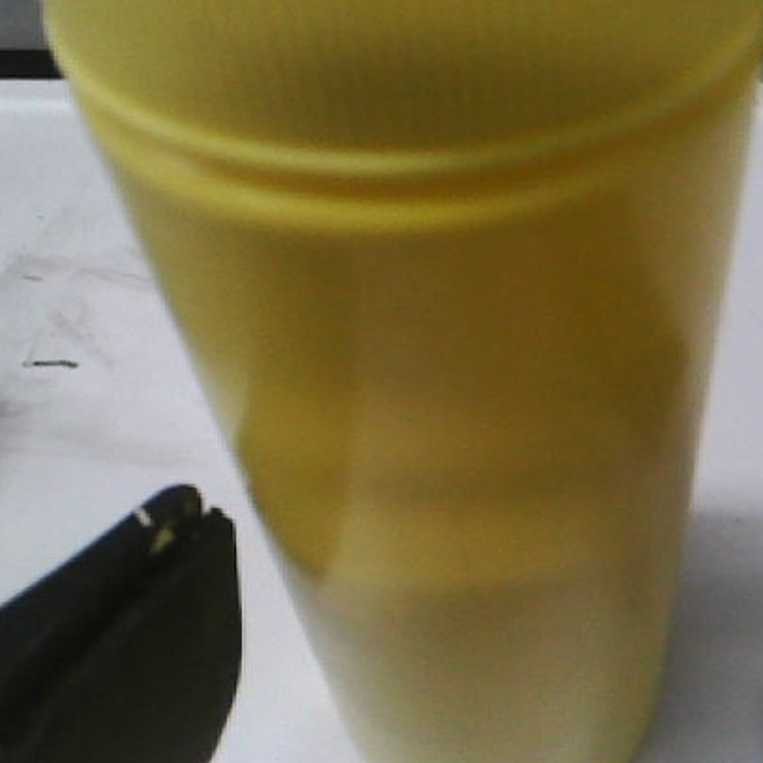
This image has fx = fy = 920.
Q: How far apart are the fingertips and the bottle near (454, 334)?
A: I'd put it at 4.8 cm.
